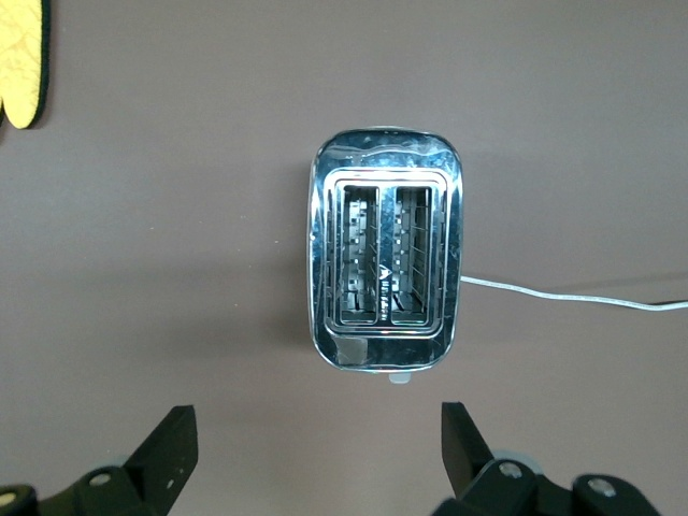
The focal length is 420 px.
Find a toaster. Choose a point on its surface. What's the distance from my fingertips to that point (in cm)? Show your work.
Where the fingertips would meet: at (319, 411), depth: about 16.4 cm
Toaster: at (388, 263), depth: about 41.5 cm
Forward = object depth - fingertip depth = 41.5 - 16.4 = 25.1 cm
Right of the fingertips: about 5.3 cm
Down from the fingertips: about -5.6 cm
Distance = sqrt(forward^2 + right^2 + down^2) = sqrt(25.1^2 + 5.3^2 + (-5.6)^2) = 26.3 cm
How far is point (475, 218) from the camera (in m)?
0.586
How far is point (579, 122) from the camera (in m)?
0.569
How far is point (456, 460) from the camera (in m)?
0.137
